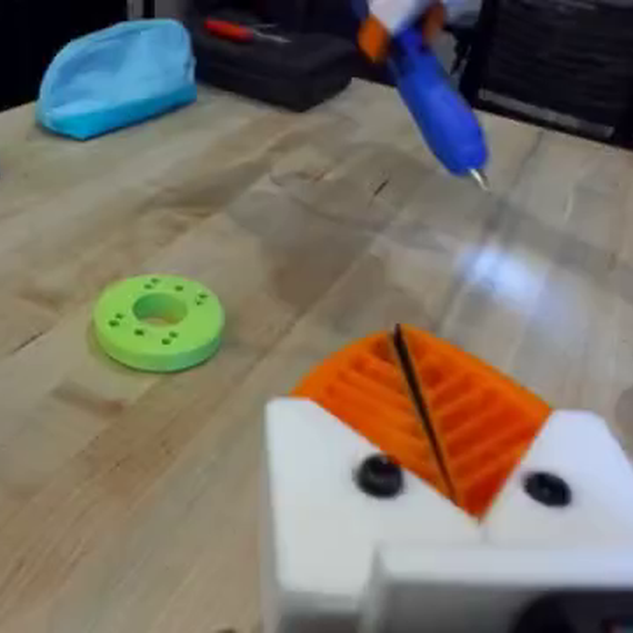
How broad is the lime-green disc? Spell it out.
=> Eight centimetres.
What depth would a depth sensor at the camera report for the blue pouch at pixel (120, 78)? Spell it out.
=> Seventy-one centimetres.
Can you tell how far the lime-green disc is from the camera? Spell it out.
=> Forty-five centimetres.
